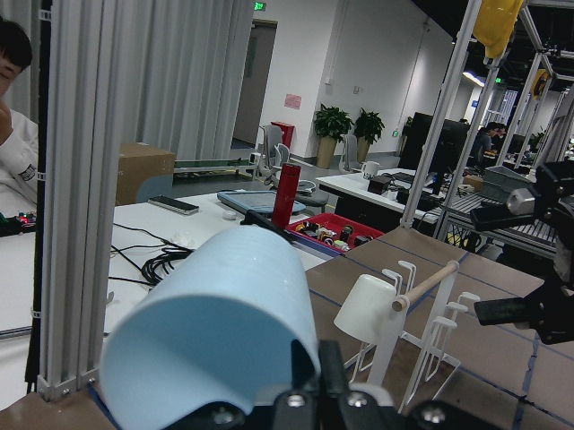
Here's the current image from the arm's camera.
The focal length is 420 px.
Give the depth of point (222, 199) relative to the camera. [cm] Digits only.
152.8
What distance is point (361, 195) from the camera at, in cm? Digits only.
209.3
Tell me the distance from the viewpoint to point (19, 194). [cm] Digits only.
127.7
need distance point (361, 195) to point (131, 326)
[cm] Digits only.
199.4
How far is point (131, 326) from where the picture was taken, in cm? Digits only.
14.9
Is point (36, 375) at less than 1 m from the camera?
yes
